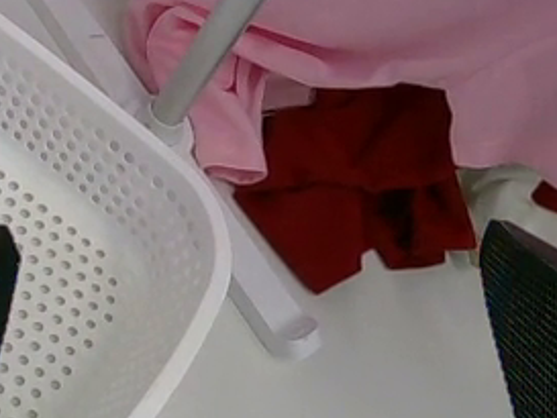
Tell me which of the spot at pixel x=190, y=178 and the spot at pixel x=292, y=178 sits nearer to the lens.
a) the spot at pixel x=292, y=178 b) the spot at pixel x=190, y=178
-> b
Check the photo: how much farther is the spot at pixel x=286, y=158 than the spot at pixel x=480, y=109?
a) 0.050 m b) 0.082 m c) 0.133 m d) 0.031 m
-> c
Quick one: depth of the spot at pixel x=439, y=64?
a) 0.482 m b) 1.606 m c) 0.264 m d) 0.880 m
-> a
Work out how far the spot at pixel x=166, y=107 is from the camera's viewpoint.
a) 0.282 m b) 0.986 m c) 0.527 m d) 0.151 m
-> c
